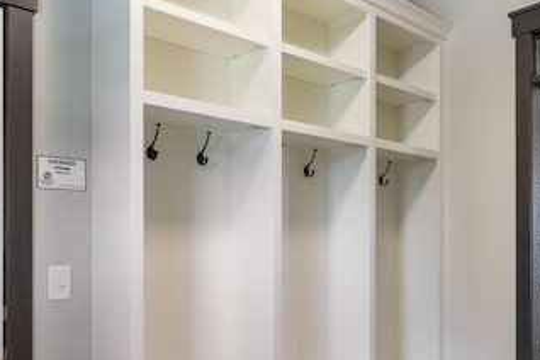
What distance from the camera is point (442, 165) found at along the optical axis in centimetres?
290

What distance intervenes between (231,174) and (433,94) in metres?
1.31

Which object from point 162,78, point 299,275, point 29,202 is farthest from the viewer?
point 299,275

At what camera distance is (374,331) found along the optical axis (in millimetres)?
2453

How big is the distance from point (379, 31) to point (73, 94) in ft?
5.44

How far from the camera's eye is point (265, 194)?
2154 mm

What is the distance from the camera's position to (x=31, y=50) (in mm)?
1933

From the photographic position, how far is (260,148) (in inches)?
86.8

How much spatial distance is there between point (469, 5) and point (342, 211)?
138cm

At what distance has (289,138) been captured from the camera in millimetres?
2369

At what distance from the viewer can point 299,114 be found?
104 inches

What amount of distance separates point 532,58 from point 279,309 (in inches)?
70.5

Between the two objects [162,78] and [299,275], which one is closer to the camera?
[162,78]

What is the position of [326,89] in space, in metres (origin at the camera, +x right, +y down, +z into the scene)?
(0.31, -0.47, 2.77)

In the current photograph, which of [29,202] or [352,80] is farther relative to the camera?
[352,80]

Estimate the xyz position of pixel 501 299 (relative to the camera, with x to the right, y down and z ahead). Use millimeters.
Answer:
(1230, 633, 2548)

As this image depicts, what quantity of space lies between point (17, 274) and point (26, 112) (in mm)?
570

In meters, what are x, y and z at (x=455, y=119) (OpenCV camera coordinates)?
(1.07, -0.34, 2.89)

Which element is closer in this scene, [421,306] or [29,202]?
[29,202]

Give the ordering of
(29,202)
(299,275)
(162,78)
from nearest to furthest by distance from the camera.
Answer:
(29,202) < (162,78) < (299,275)

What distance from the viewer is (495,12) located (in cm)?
277

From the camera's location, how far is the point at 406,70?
122 inches

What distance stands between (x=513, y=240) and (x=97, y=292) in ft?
6.57
